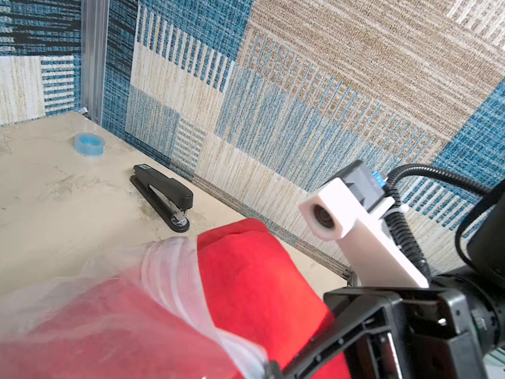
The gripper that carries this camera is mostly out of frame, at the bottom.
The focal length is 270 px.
Should you shift left or right to be lined up with the black stapler? -> left
Still short of the black stapler after the jaws advance 6 inches straight ahead? -> yep
